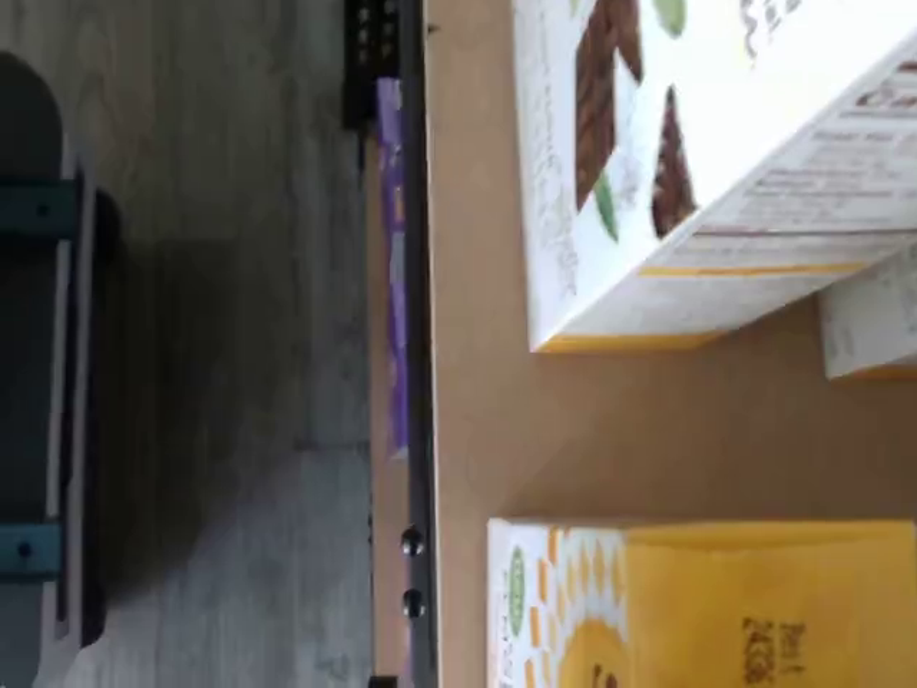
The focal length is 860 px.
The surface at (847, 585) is 13.6 cm above the work surface.
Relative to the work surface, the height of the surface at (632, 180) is 10.4 cm.
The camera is 25.1 cm above the work surface.
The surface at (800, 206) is 13.1 cm above the work surface.
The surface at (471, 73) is 0.0 cm above the work surface.
